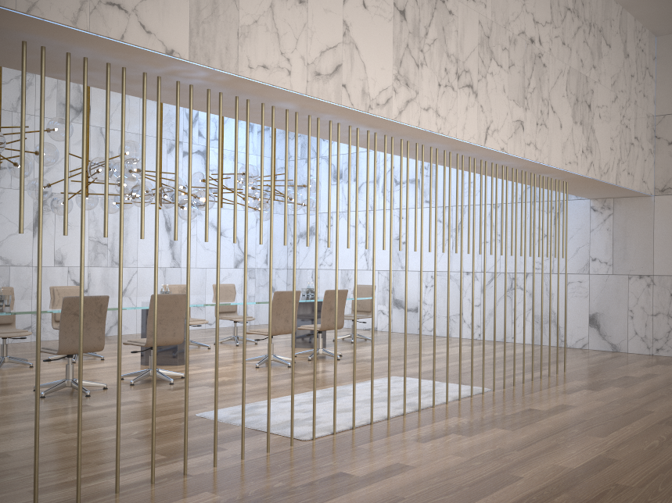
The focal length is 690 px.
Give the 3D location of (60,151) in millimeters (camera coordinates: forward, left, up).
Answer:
(11852, 4692, 1698)

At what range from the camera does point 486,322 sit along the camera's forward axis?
1269cm

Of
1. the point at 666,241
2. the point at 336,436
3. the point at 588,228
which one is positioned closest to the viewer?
the point at 336,436

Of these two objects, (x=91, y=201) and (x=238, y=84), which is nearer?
(x=238, y=84)

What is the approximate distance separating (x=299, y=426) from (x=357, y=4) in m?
3.32

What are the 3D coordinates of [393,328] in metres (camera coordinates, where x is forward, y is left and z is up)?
(14.05, -1.16, -1.56)

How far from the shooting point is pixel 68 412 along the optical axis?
6.11m

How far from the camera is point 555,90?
7970 mm

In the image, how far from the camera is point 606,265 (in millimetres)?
11314

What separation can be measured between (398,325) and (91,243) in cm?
607

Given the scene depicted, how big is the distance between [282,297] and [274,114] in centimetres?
434

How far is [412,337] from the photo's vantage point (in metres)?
13.0

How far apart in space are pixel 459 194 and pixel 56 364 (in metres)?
7.70

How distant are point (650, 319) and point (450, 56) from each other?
6682 millimetres

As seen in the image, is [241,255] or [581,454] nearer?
[581,454]

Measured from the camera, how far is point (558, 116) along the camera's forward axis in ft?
26.4

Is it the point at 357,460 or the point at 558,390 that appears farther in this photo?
the point at 558,390

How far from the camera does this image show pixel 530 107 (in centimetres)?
747

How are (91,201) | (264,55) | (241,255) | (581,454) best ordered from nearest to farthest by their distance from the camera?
(264,55)
(581,454)
(91,201)
(241,255)

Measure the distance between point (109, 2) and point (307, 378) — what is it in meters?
5.34

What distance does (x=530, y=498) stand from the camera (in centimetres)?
396

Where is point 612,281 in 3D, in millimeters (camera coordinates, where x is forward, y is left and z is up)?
(11243, -4492, -489)

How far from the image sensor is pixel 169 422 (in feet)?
18.8
